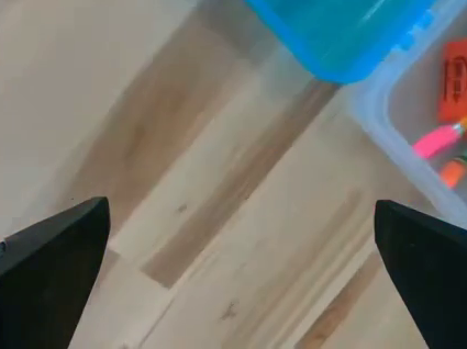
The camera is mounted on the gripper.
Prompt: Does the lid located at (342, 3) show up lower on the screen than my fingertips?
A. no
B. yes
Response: A.

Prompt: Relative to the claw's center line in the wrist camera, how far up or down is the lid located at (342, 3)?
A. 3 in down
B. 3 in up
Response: B.

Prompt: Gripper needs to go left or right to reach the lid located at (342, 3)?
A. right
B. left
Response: A.

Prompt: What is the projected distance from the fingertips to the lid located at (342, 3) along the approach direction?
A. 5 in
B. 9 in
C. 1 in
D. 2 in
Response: A.

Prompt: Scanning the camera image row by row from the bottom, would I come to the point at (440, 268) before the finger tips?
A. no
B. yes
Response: B.

